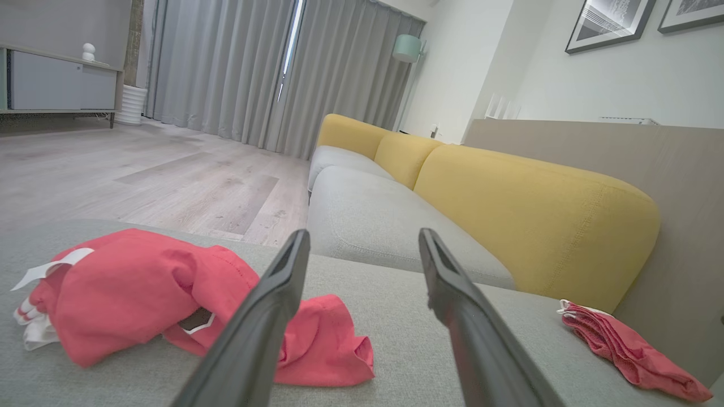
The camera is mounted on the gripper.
Q1. What's the camera depth reading for pixel (380, 68)?
A1. 11.2 ft

Q2. Would you say pixel (529, 250) is behind pixel (603, 189), depth-wise, from the camera's view? Return a boolean.
A2. true

Q3. Depth reading at pixel (548, 80)?
A3. 5.5 ft

Q4. Which one is more distant from the lens: pixel (257, 68) or pixel (613, 242)?
A4. pixel (257, 68)

